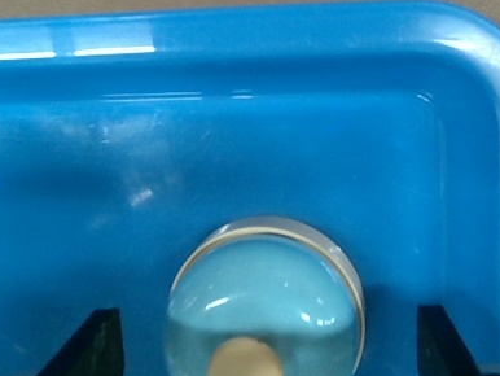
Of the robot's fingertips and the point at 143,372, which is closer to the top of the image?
the robot's fingertips
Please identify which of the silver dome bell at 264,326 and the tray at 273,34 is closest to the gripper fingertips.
silver dome bell
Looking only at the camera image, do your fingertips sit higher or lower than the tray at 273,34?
lower
